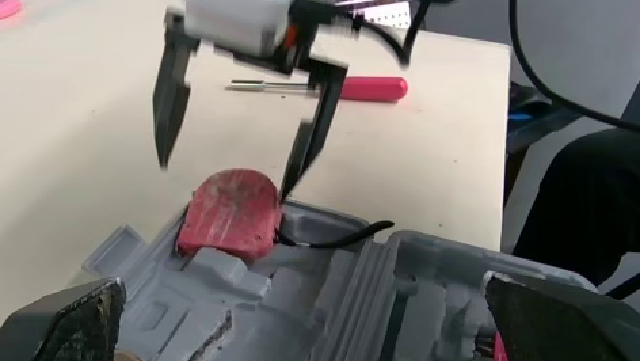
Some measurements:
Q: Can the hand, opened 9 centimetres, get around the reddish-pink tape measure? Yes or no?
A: yes
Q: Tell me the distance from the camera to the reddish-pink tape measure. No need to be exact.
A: 33 centimetres
